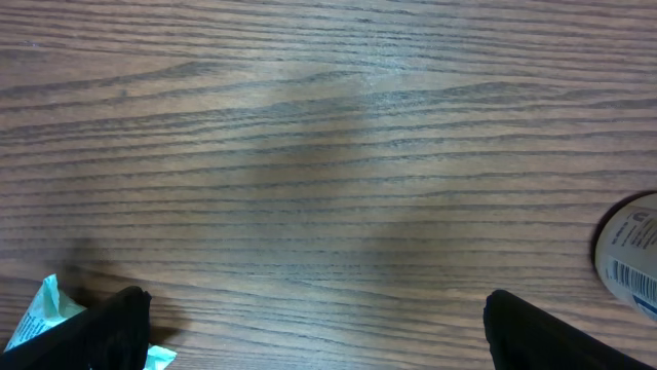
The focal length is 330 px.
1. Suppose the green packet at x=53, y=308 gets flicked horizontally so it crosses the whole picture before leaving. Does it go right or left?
right
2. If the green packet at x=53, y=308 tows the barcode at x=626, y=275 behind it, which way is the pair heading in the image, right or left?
left
